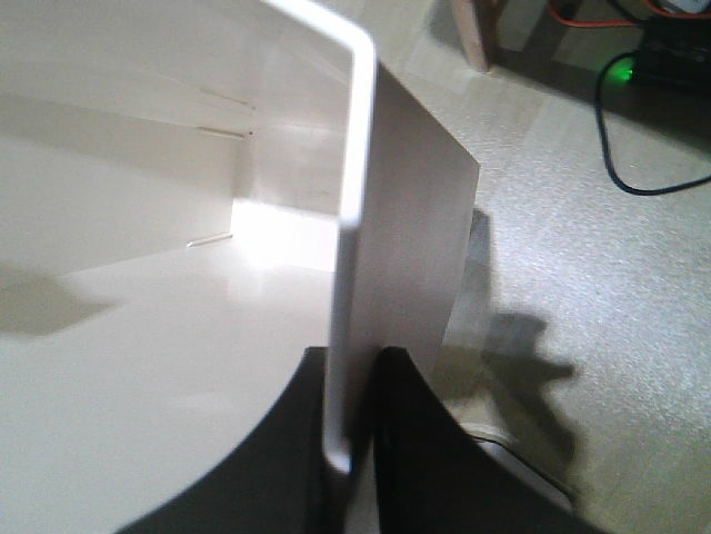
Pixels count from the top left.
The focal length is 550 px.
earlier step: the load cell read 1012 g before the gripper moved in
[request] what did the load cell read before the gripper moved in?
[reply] 1012 g
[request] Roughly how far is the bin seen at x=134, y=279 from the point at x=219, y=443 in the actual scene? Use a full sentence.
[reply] A string stretched from the bin seen at x=134, y=279 to the point at x=219, y=443 would measure 8.3 inches.
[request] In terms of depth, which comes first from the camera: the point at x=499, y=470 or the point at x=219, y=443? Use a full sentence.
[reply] Depth-wise, of the point at x=499, y=470 and the point at x=219, y=443, the nearer is the point at x=499, y=470.
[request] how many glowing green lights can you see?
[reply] just one
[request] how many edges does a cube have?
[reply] 12 edges
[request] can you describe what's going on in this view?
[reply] A large, pale open container fills the left side, with its rim running down the middle of the view and dark gripper fingers at the bottom, over the rim. To the right is a speckled greyish floor with shadows on it. Near the top right there are red and black cables, a dark device with a green glow and a bit of brown wood.
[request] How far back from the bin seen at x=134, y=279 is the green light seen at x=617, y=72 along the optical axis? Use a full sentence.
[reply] The extra depth of the green light seen at x=617, y=72 over the bin seen at x=134, y=279 is 13.7 inches.
